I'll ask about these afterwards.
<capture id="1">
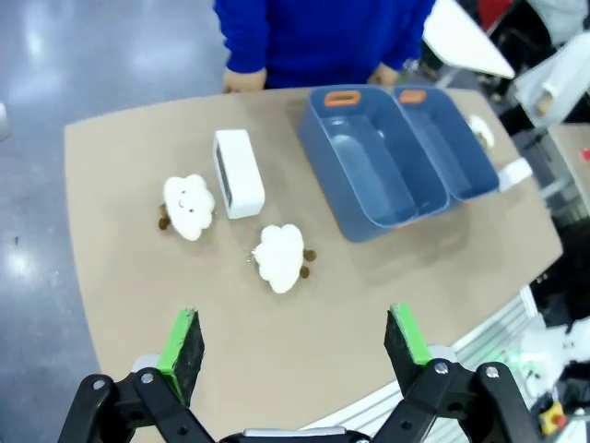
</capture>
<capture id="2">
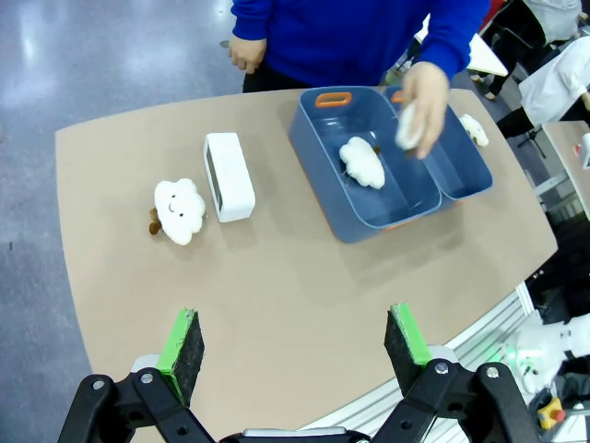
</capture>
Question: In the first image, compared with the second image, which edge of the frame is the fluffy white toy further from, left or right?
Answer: right

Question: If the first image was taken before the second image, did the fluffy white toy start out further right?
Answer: no

